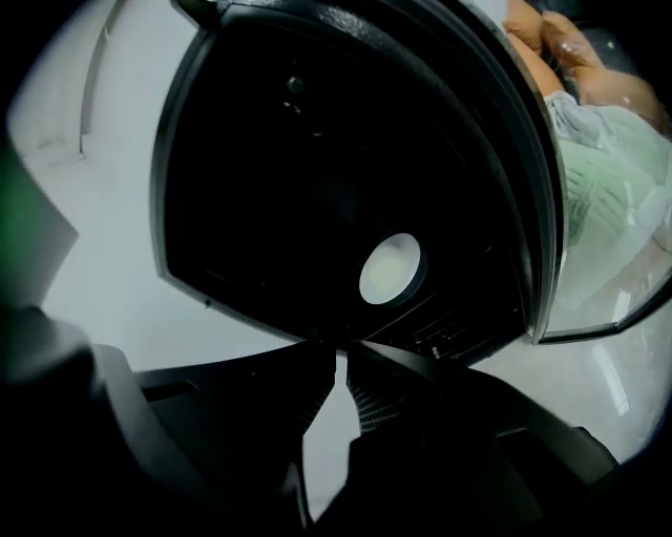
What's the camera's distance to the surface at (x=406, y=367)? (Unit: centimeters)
Relative to the camera, the surface at (x=406, y=367) sits at a depth of 6.1 cm.
